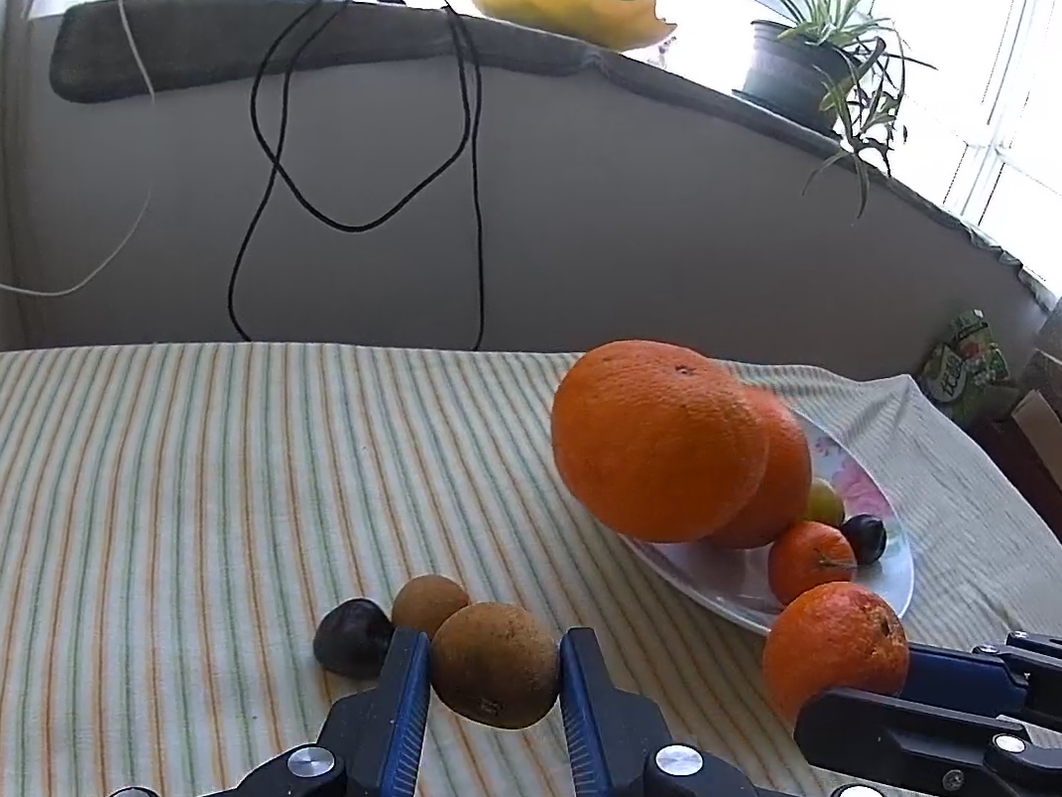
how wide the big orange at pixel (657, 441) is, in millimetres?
71 millimetres

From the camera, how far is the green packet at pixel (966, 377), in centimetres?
72.8 centimetres

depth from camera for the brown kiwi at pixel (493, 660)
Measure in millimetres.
113 millimetres

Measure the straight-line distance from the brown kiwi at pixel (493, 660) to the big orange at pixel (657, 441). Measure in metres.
0.089 metres

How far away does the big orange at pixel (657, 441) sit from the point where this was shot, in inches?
6.8 inches

